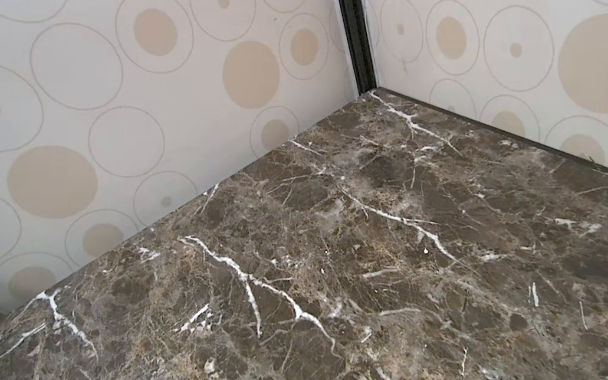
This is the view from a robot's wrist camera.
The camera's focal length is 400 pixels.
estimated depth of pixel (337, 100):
82.0 centimetres.
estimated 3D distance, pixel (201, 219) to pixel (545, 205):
46.4 centimetres.
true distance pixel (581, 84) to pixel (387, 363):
38.8 centimetres.
